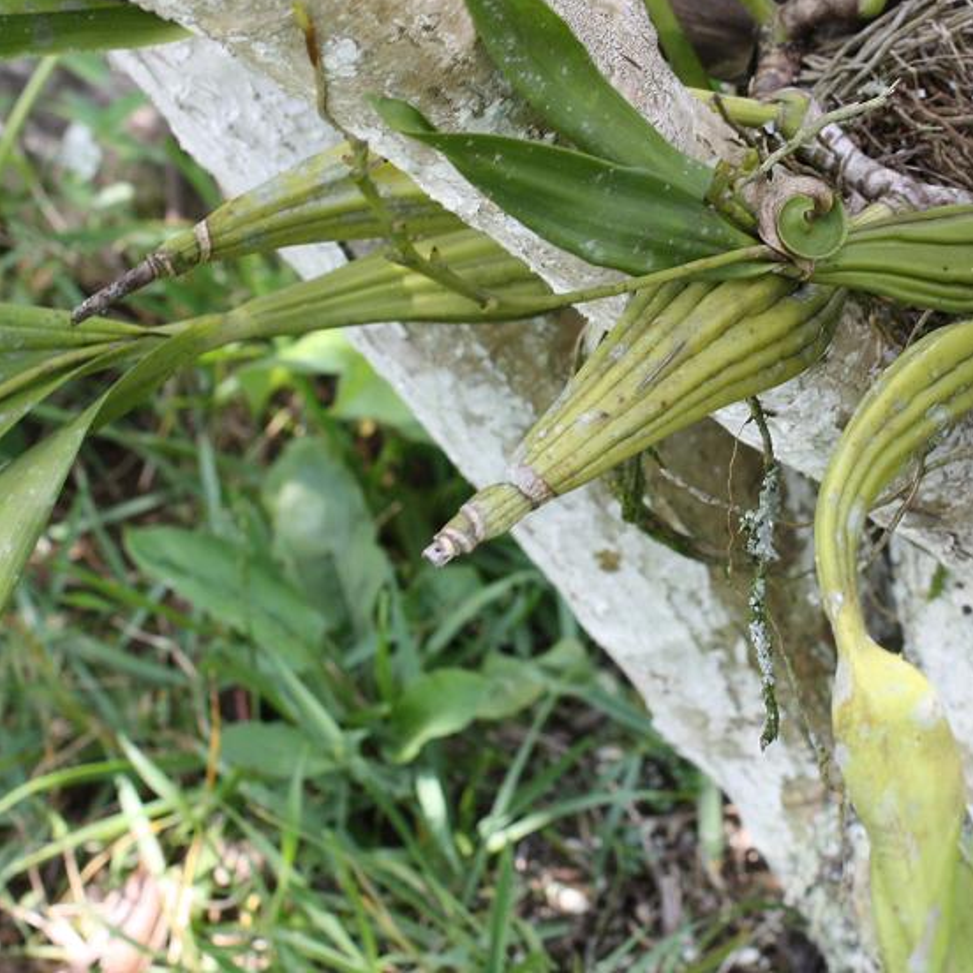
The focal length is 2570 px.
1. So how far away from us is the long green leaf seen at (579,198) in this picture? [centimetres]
About 70.2 centimetres from the camera.
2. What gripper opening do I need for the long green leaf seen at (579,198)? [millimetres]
About 26 millimetres.
